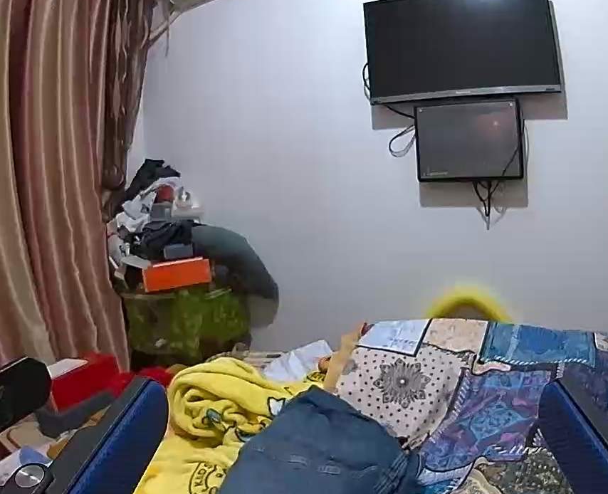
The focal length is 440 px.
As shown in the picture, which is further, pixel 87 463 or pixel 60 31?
pixel 60 31

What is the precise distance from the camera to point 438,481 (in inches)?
21.49

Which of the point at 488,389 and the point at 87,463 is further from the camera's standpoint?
the point at 488,389

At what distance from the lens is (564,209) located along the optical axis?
54.59 inches

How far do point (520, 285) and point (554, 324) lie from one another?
0.209 m

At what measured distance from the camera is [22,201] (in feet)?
5.183

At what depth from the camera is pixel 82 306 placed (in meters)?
1.738

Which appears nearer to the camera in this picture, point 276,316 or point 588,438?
point 588,438

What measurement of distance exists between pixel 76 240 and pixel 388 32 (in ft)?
5.113

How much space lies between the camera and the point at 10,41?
1451 mm

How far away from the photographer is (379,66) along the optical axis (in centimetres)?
157.1

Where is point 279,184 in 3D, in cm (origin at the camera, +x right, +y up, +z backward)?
(-11.0, 27.4, -192.8)

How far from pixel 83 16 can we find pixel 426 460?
2267 mm

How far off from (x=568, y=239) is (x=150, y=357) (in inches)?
71.86

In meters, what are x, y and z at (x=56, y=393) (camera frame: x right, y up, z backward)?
(-0.722, -0.408, -1.070)

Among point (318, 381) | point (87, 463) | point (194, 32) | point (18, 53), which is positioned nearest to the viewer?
point (87, 463)

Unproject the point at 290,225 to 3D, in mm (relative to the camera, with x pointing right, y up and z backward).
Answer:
(-58, 95, -1934)

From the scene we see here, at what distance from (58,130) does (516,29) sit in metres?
1.895

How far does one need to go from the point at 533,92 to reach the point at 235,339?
5.227 ft

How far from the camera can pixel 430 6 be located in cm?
144.0

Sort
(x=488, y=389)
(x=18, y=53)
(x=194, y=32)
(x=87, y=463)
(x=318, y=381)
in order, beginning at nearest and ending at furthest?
(x=87, y=463), (x=488, y=389), (x=318, y=381), (x=18, y=53), (x=194, y=32)

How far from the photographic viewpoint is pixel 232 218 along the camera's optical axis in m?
2.075

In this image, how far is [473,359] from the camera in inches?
32.51
